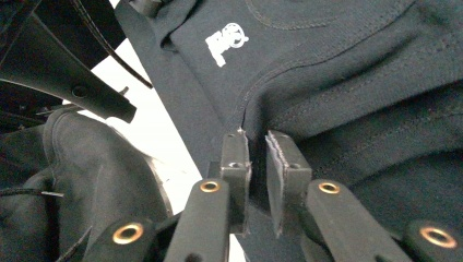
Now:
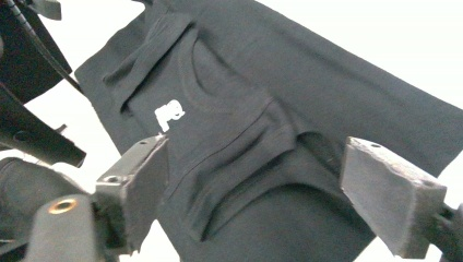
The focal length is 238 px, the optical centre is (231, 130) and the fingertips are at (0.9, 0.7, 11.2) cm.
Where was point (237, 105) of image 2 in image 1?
[342, 9]
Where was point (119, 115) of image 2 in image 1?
[162, 53]
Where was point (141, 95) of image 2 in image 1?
[188, 22]
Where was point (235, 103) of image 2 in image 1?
[338, 6]
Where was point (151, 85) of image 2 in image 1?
[202, 7]
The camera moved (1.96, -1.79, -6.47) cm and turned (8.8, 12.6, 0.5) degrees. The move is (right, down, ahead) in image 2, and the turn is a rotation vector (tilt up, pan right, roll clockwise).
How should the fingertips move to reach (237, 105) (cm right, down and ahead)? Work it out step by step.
Match in image 1: (342, 9)
Lens distortion: small
Without the rotation = (342, 9) rotated by (-8.8, -12.6, -0.5) degrees = (278, 58)
Shift in y = 58 - 105 = -47 px
Pixels from centre = 58 - 130 = -72 px
Depth = (focal length * move down - pixels from centre * move ahead) / shift = (238 * (-1.79) - (-72) * (-6.47)) / (-47) = (-426.02 - 465.84) / (-47) = -891.86 / (-47) = 19.0 cm
Right of the camera = (x - centre x) * depth / focal length = (237 - 231) * 19.0 / 238 = 0.5 cm
Down from the camera = (y - centre y) * depth / focal length = (105 - 130) * 19.0 / 238 = -2.0 cm
Offset = (right, down, depth) - fingertips = (0.5, -2.0, 19.0) - (0.9, 0.7, 11.2) = (-0.4, -2.7, 7.8) cm
Would closing now pinch that exact spot? no
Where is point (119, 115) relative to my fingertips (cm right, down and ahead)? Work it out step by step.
Match in image 1: (162, 53)
Lens distortion: small
Without the rotation = (162, 53) rotated by (-8.8, -12.6, -0.5) degrees = (104, 88)
Shift in y = 88 - 115 = -27 px
Pixels from centre = 88 - 130 = -42 px
Depth = (focal length * move down - pixels from centre * move ahead) / shift = (238 * (-1.79) - (-42) * (-6.47)) / (-27) = (-426.02 - 271.74) / (-27) = -697.76 / (-27) = 25.8 cm
Right of the camera = (x - centre x) * depth / focal length = (119 - 231) * 25.8 / 238 = -12.1 cm
Down from the camera = (y - centre y) * depth / focal length = (115 - 130) * 25.8 / 238 = -1.6 cm
Offset = (right, down, depth) - fingertips = (-12.1, -1.6, 25.8) - (0.9, 0.7, 11.2) = (-13.0, -2.3, 14.6) cm
Would closing now pinch that exact spot? no
